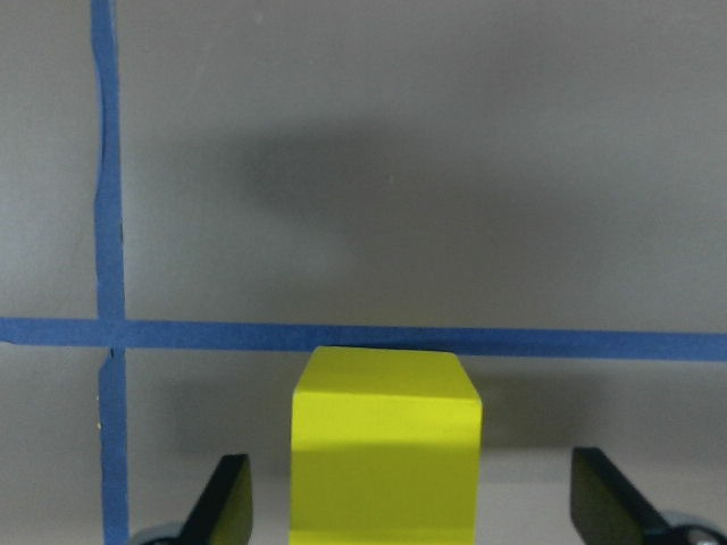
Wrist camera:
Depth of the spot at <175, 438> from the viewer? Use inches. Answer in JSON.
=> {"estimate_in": 7.6}
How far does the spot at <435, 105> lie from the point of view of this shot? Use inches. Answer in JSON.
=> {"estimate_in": 7.0}
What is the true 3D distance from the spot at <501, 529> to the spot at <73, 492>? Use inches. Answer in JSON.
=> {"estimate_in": 6.3}
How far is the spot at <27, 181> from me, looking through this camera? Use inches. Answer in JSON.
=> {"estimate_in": 7.3}
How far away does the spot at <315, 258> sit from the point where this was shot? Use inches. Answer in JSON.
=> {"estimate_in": 7.3}
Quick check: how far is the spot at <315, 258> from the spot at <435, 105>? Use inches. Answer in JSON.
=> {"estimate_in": 2.6}
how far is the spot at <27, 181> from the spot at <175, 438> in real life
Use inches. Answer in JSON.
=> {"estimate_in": 4.2}
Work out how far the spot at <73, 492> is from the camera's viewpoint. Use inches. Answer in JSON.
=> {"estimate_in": 7.7}
